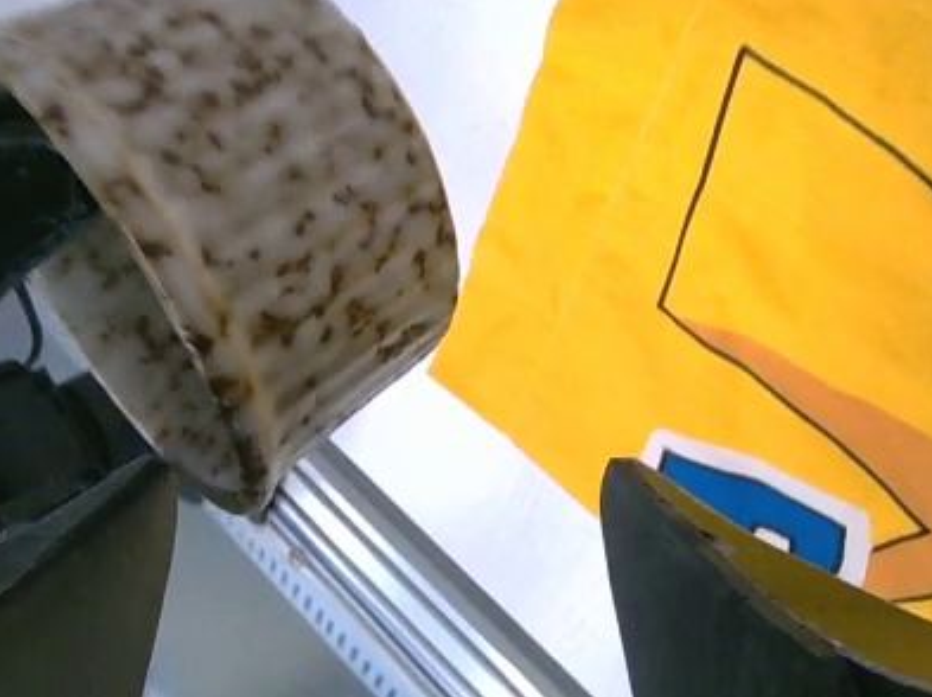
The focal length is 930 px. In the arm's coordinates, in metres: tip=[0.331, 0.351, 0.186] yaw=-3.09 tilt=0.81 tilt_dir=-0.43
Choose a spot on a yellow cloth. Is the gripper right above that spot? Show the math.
Yellow cloth: at (854, 62)
Spot straight below the gripper: (803, 197)
Offset right in the image ≈ 0.005 m
Offset up in the image ≈ 0.039 m
Image right, in the arm's axes = (cos(yaw), sin(yaw)) = (cos(-3.09), sin(-3.09)) = (-0.999, -0.052)
Image up, in the arm's axes = (-sin(yaw), cos(yaw)) = (0.052, -0.999)
Move = offset right * image right + offset up * image up = 0.005 * (-0.999, -0.052) + 0.039 * (0.052, -0.999) = (-0.003, -0.039) m
Goal = tip + move = (0.331, 0.351) + (-0.003, -0.039) = (0.328, 0.312) m
Distance to move = sqrt((-0.003)^2 + (-0.039)^2) = 0.039 m
Lined up (within 0.02 m)? 0.039 >= 0.02, so no
